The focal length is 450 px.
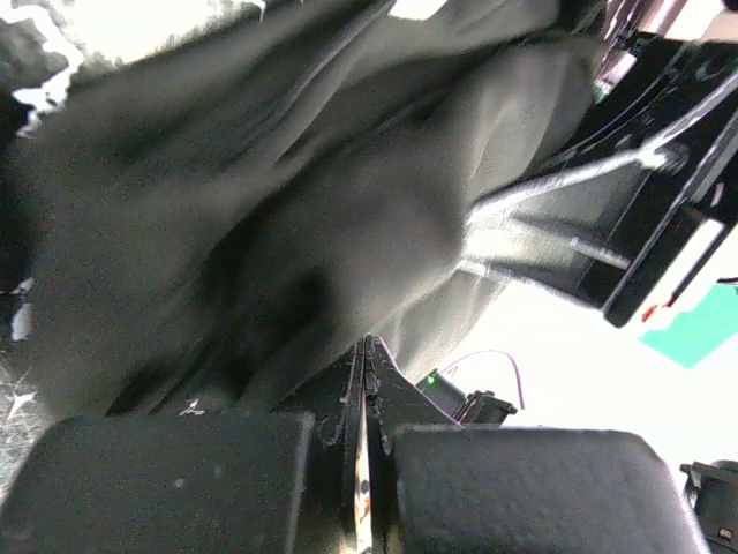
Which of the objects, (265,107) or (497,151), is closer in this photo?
(265,107)

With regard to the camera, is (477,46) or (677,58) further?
(677,58)

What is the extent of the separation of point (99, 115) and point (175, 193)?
0.019 meters

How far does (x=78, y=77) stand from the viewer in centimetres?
6.4

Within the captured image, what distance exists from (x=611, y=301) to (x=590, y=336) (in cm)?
66.0

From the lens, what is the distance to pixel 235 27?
78 millimetres

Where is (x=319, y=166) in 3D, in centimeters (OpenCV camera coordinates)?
(-1.3, -3.0, 11.7)

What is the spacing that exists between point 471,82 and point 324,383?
0.331 feet

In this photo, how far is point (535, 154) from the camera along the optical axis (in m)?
0.169

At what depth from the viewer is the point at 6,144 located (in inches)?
2.48

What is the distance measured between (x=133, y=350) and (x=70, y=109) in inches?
2.24

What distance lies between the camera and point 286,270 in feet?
0.389

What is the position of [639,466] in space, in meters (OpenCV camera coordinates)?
(0.020, 0.014, 0.032)

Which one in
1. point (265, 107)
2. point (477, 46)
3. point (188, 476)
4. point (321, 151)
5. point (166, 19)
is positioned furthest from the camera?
point (477, 46)

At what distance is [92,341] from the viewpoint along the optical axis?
0.093 metres

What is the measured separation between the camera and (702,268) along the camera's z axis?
0.540ft

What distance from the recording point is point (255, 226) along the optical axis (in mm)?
112

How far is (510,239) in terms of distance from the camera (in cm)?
17.2

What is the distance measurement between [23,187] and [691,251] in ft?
0.636

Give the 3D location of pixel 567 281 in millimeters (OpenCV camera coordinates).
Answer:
(82, 0, 187)

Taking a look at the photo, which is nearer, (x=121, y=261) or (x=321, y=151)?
(x=121, y=261)

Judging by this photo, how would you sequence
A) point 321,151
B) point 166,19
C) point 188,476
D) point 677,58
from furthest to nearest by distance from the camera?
point 677,58, point 321,151, point 166,19, point 188,476

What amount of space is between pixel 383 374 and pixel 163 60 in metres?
0.072
